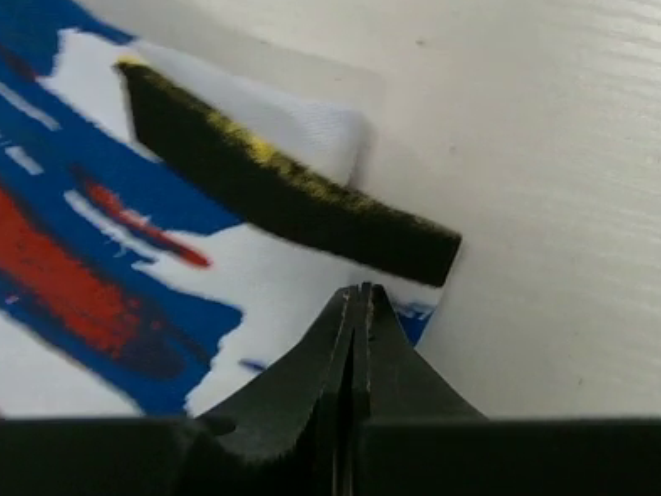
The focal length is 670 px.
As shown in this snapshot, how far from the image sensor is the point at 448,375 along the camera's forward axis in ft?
0.542

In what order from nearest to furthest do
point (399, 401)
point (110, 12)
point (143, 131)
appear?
1. point (399, 401)
2. point (143, 131)
3. point (110, 12)

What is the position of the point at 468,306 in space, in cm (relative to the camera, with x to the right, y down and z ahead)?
(3.4, 1.4, 16.1)

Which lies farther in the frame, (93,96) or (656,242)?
(93,96)

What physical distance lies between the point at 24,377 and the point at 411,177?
0.120 meters

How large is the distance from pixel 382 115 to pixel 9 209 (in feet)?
0.348

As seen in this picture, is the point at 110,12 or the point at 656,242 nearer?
the point at 656,242

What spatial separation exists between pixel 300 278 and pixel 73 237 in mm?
66

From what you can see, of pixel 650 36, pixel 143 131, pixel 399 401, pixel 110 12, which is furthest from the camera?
pixel 110 12

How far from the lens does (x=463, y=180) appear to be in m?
0.159

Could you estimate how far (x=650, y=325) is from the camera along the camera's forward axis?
0.143m

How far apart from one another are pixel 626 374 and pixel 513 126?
2.44 inches

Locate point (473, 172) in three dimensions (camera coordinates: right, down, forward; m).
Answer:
(0.034, -0.018, 0.157)

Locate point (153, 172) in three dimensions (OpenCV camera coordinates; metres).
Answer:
(-0.042, -0.018, 0.164)

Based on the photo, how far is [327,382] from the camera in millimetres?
92

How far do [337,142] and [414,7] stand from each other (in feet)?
0.131

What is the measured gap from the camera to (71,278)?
182 millimetres

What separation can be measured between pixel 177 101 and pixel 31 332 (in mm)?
81

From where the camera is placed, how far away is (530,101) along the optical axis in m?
0.150

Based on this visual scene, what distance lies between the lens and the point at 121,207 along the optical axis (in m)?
0.170

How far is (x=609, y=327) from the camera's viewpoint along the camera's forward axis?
147 millimetres

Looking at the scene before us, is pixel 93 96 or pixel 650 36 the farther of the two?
pixel 93 96

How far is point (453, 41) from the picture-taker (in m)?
0.156
